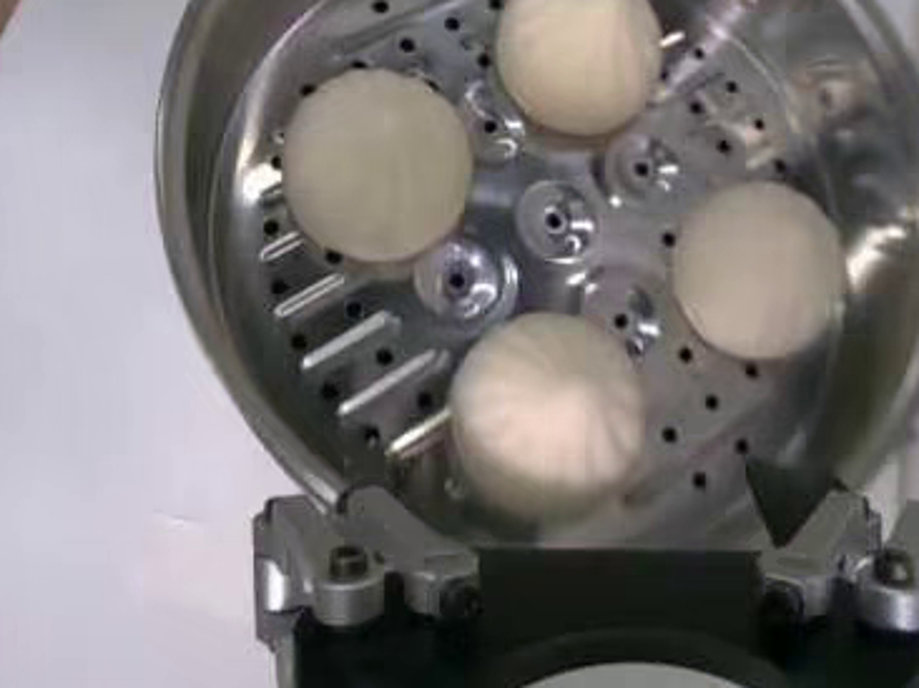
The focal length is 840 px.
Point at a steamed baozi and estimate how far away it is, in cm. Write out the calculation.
Position in the image: (576, 43)
Edges: (499, 33), (659, 65)
Size in the image = sqrt((659 - 499)^2 + (65 - 33)^2) = 163 px
Actual size ≈ 7.0 cm
Distance from the camera = focal length * actual size / size in the image = 840 * 7.0 / 163 = 36.1 cm
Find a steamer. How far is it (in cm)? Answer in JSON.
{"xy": [558, 164], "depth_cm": 37.0}
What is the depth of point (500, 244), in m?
0.353
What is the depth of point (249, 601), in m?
0.420
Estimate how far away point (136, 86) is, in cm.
48.8
